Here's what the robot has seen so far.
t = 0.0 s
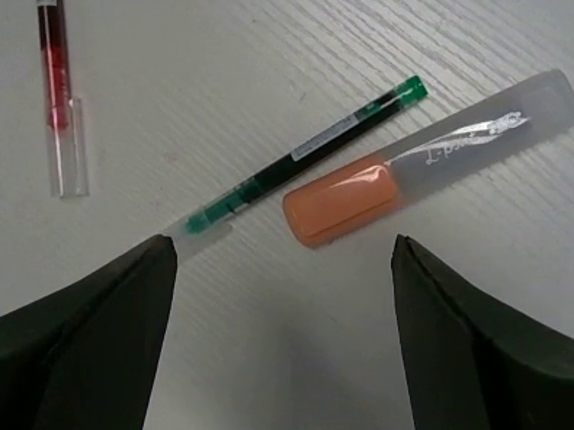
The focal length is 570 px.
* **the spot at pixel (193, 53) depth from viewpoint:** 24.1cm
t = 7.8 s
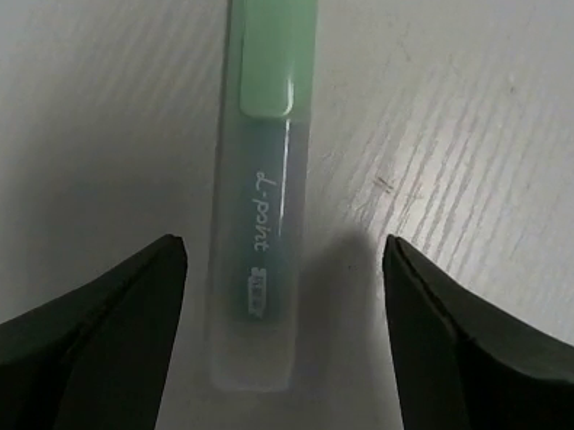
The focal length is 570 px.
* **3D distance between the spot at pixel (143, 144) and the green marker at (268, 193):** 4.0cm
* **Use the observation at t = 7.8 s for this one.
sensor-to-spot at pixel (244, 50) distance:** 15.1cm
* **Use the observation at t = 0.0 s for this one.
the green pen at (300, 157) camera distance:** 22.8cm
